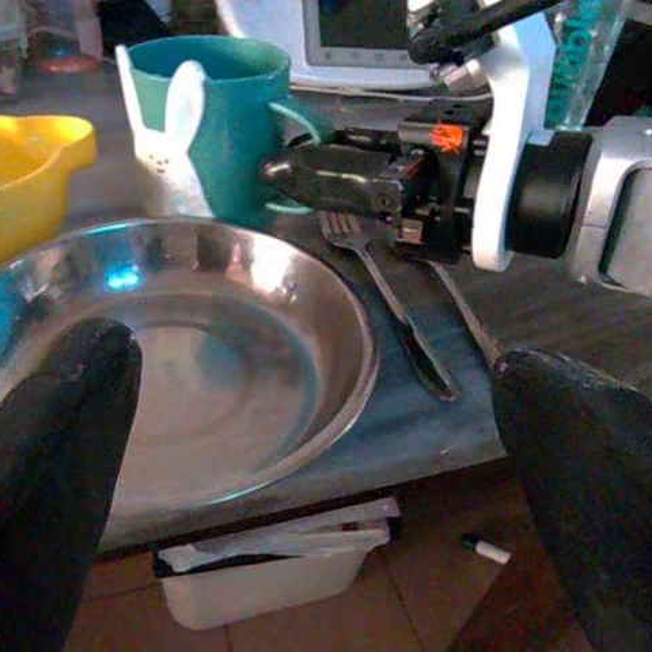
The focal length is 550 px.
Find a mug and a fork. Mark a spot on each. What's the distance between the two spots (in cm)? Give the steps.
Mug: at (209, 101), depth ~ 23.2 cm
Fork: at (341, 230), depth ~ 31.4 cm
Gap in the image plane ~ 7.7 cm
Depth gap = 31.4 - 23.2 = 8.2 cm
Total distance = sqrt(gap in the image plane**2 + depth gap**2) = sqrt(7.7**2 + 8.2**2) = 11.2 cm
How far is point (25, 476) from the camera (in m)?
0.060
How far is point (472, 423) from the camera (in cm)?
21.3
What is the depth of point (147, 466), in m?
0.189
